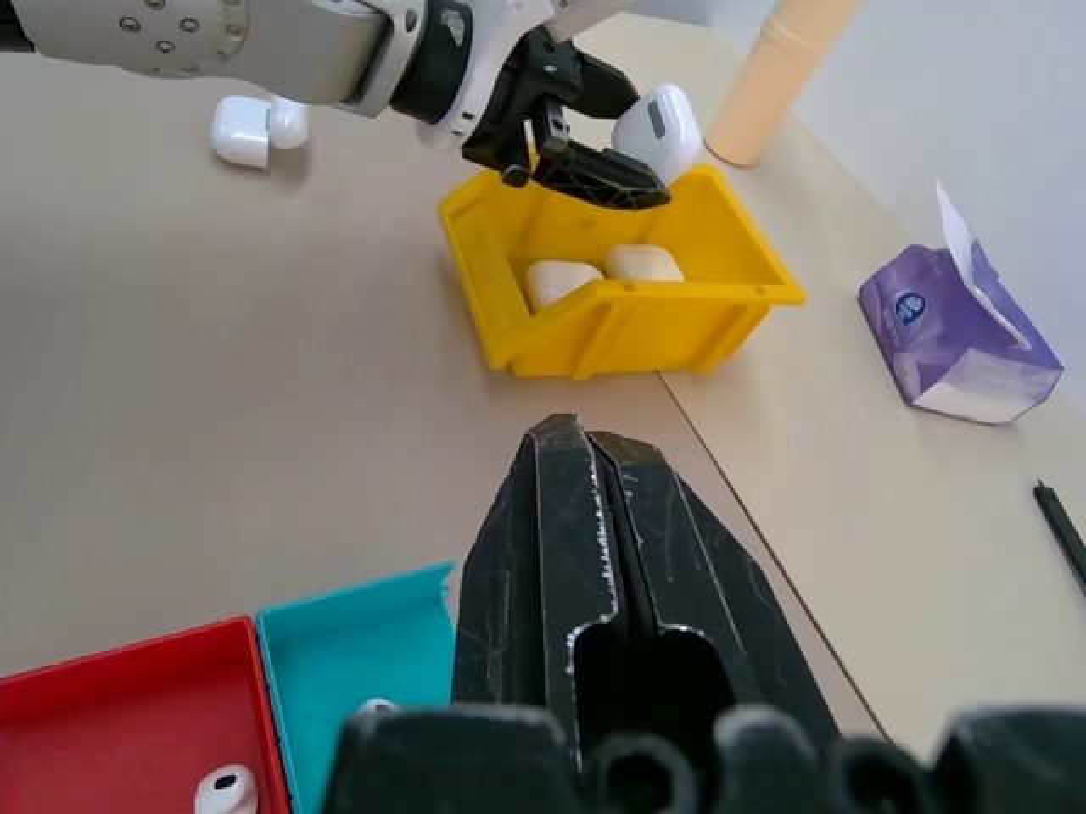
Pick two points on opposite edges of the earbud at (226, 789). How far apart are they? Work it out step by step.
Actual span ≈ 1.6 cm
Opposite edges: (197, 789), (255, 789)
Apparent span = 255 - 197 = 58 px
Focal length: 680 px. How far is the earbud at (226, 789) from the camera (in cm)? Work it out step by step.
Distance = focal length · actual span / apparent span = 680 · 1.6 / 58 = 18.8 cm
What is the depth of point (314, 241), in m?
0.37
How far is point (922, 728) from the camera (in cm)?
30.7
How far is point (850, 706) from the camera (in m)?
0.30
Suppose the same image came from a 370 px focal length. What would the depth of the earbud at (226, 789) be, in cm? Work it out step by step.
Distance = focal length · actual span / apparent span = 370 · 1.6 / 58 = 10.2 cm
